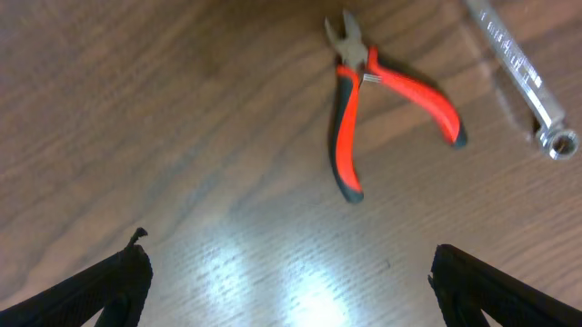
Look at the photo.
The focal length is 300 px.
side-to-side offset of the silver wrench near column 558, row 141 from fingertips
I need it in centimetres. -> Right by 16.9 centimetres
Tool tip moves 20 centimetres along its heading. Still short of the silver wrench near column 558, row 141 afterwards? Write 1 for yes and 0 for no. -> 0
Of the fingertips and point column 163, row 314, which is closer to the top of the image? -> The fingertips
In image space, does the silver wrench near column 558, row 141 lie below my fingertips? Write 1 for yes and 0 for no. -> 0
